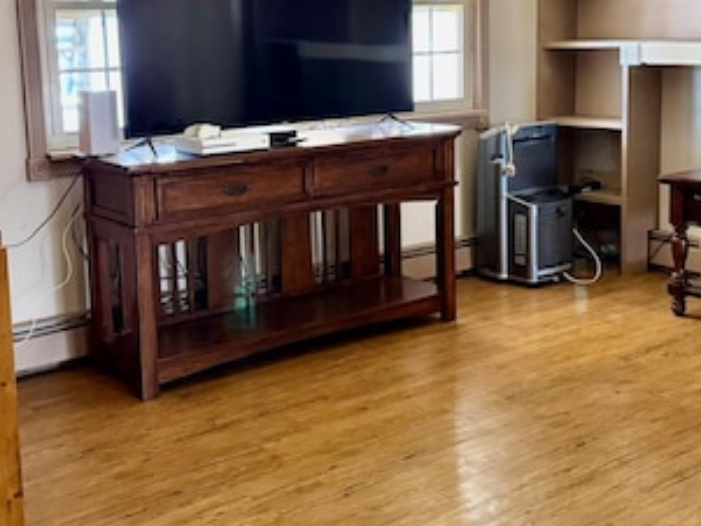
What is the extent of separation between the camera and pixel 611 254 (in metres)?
5.33

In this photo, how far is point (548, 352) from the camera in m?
4.06

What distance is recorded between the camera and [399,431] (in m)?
3.33

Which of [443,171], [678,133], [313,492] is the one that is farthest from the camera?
[678,133]

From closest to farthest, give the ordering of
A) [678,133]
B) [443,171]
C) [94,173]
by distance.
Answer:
[94,173], [443,171], [678,133]

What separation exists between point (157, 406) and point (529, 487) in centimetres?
139

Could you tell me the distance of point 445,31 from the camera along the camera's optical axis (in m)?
4.97

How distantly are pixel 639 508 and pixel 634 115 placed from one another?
8.86ft

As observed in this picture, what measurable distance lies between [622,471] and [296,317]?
1556 mm

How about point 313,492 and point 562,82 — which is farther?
point 562,82

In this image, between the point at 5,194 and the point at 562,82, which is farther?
the point at 562,82

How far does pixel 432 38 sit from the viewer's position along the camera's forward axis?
4931mm

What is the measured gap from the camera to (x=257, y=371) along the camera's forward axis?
3.91 m

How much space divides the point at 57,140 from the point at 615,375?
2.35 m

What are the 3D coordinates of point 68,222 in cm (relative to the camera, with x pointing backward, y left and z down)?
(-390, 113, -17)

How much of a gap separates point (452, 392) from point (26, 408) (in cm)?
155

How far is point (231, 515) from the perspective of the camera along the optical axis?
281 cm

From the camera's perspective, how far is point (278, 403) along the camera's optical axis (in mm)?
3584

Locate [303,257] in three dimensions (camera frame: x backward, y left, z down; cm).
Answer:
(-440, 21, -3)

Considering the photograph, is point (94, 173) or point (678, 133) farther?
point (678, 133)

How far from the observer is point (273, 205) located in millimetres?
3767

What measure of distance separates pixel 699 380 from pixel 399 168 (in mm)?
1448

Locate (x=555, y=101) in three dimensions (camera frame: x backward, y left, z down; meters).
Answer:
(-5.45, -1.15, -0.91)
